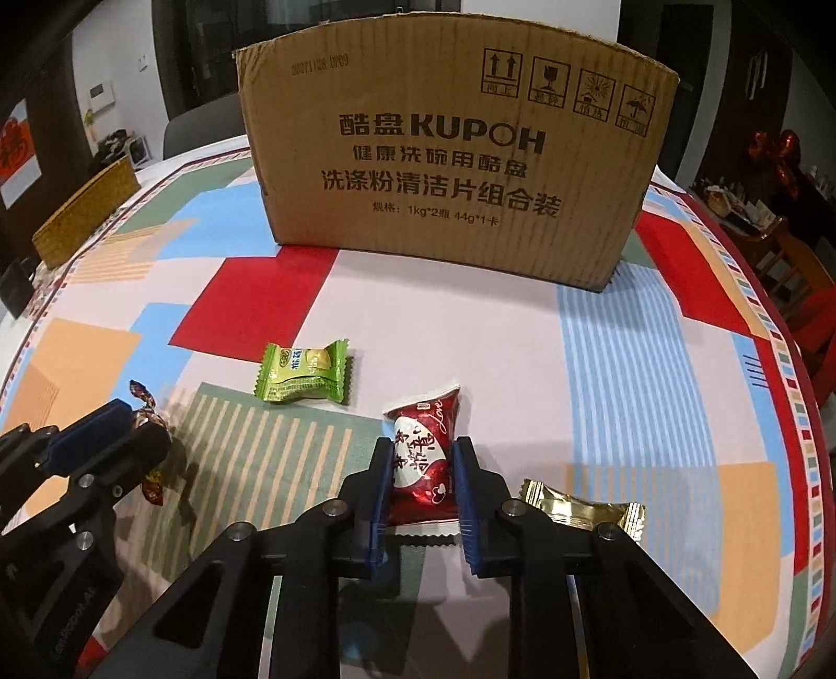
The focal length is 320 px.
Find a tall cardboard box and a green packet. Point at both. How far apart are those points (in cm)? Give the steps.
Tall cardboard box: at (450, 157), depth ≈ 13.7 cm
Green packet: at (303, 374), depth ≈ 13.6 cm
Offset in the image plane ≈ 12.5 cm
Depth offset = 13.7 − 13.6 = 0.1 cm
Distance = √(offset in the image plane² + depth offset²) = √(12.5² + 0.1²) = 12.5 cm
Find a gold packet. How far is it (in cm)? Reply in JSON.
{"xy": [580, 507], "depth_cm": 11.0}
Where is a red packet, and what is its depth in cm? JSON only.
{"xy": [421, 455], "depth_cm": 11.1}
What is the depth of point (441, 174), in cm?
14.6
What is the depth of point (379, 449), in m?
0.110
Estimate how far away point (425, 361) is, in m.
0.157
